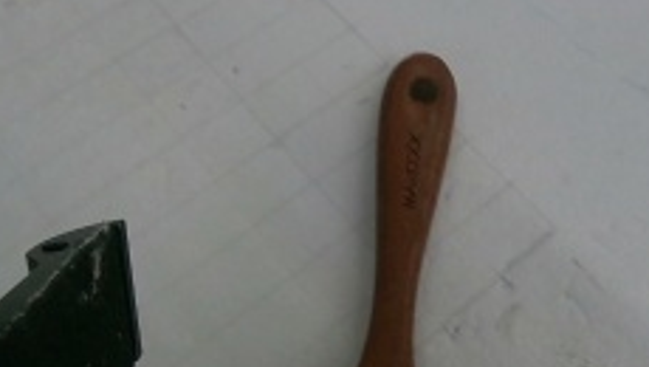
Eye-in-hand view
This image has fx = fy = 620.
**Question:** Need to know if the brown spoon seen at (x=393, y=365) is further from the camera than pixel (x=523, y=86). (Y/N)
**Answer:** N.

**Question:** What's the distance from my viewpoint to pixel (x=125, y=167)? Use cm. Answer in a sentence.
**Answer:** The camera is 19.4 cm from pixel (x=125, y=167).

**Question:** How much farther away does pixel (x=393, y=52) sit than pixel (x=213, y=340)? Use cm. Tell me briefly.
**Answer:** Just about 4.4 cm.

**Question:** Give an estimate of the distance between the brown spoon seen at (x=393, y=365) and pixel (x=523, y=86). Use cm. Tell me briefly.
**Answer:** ~10.9 cm

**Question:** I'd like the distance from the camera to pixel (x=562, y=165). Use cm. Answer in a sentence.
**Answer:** It's roughly 19.6 cm from the lens.

